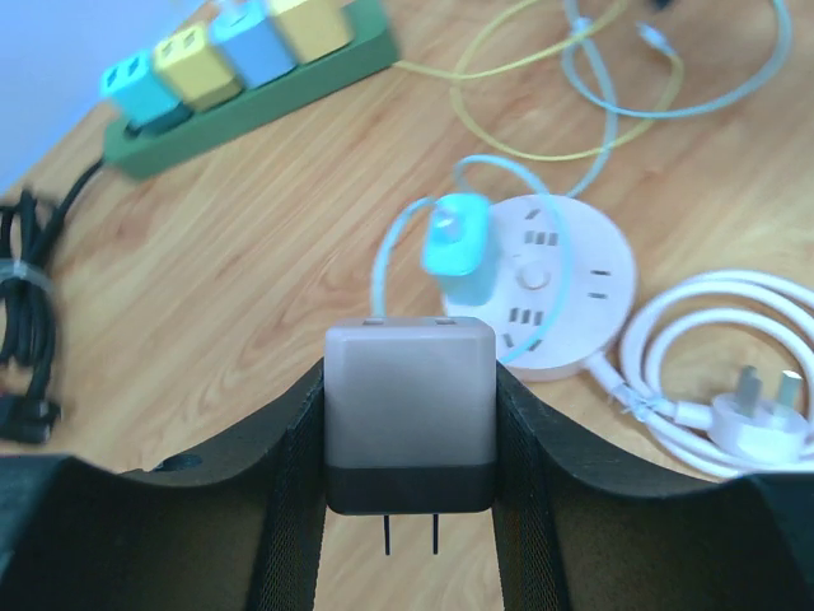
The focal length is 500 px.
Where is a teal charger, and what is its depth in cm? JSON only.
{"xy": [462, 251], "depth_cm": 22.8}
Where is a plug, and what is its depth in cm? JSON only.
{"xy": [756, 429], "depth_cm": 20.5}
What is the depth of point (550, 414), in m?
0.104
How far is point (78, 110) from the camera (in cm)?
46.5
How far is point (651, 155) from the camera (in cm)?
29.7
